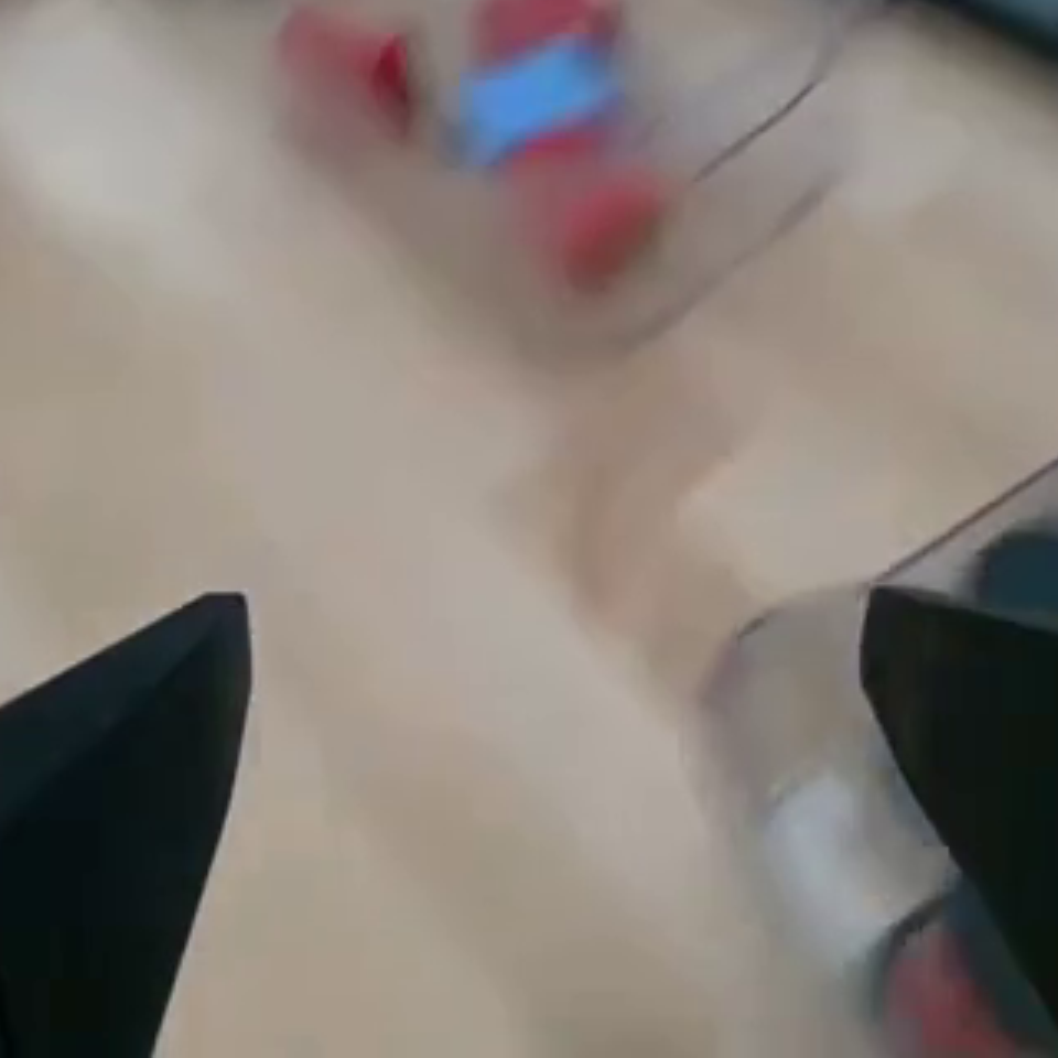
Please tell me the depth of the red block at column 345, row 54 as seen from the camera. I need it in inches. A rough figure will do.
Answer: 18
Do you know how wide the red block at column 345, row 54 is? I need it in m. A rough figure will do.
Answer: 0.04
